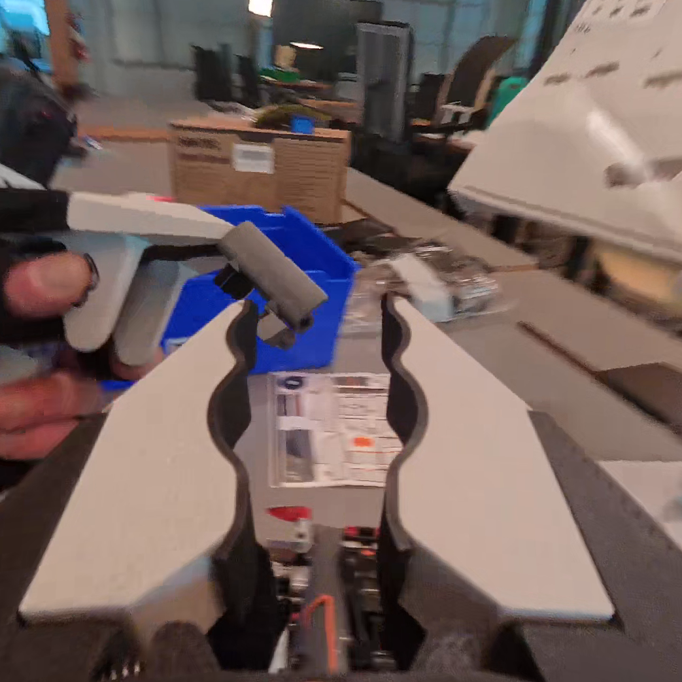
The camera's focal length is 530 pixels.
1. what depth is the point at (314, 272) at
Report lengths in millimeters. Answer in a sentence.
Measured from the camera, the point at (314, 272) is 432 mm away.
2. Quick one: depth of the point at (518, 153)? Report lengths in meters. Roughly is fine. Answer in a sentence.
The distance from the camera to the point at (518, 153) is 0.39 m.
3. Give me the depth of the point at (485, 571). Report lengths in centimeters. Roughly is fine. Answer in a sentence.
Looking through the camera, the point at (485, 571) is about 7 cm away.
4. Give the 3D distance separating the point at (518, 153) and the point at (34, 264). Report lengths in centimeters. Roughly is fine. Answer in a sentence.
The real-world distance between the point at (518, 153) and the point at (34, 264) is approximately 33 cm.
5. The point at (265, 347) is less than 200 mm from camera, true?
no
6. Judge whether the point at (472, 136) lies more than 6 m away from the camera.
no
